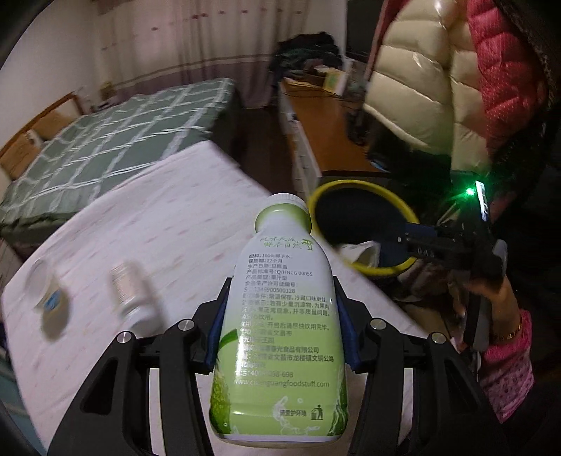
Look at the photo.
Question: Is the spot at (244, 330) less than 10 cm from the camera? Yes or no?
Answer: yes

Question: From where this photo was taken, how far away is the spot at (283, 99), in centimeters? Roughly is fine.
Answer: Close to 158 cm.

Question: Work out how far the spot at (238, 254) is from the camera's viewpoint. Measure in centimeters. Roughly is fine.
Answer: Depth: 27 cm.

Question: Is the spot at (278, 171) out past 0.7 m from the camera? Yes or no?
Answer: yes

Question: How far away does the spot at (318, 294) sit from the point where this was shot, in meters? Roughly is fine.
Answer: It's 0.09 m away.

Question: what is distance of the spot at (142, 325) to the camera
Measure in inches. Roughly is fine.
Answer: It's roughly 7 in from the lens.

